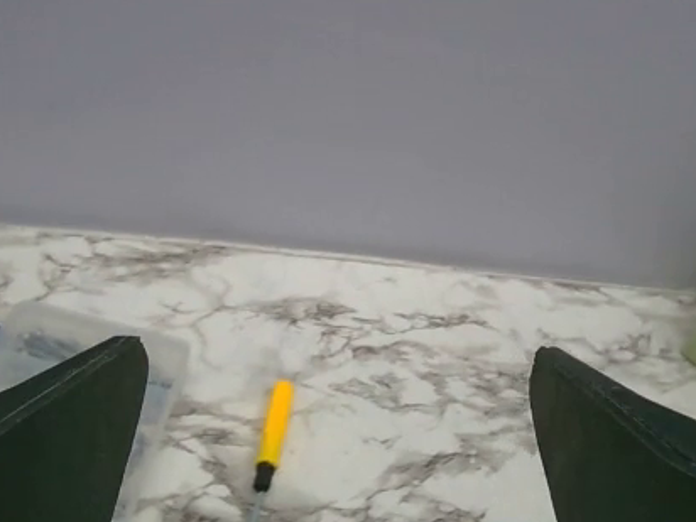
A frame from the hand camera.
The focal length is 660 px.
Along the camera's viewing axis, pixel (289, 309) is 63 cm out.
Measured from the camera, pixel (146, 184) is 62 cm away.
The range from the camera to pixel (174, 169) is 61 cm.
